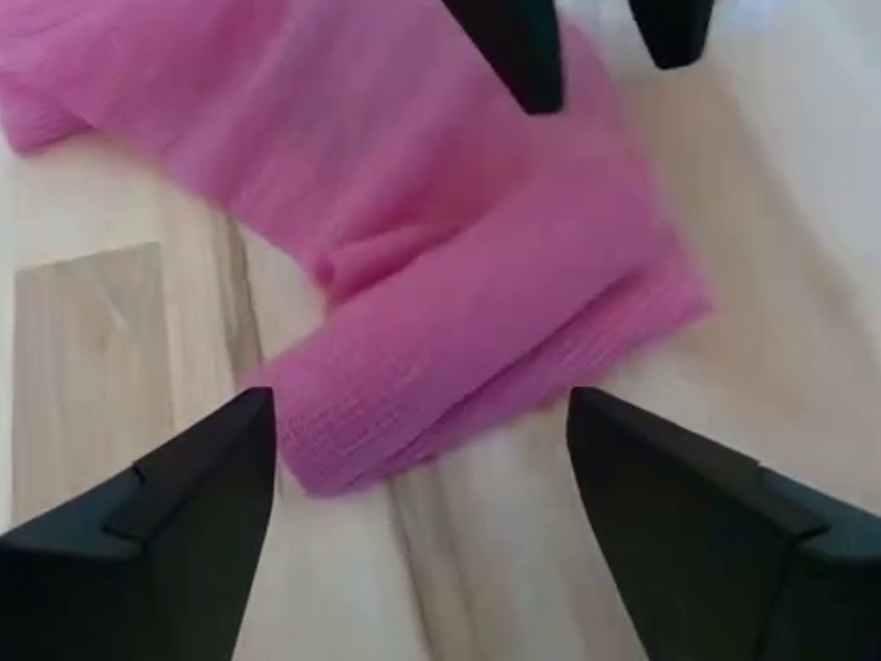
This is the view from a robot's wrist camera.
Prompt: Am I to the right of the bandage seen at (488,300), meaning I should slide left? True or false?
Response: False

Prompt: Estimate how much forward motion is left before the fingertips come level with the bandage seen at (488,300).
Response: 3.6 cm

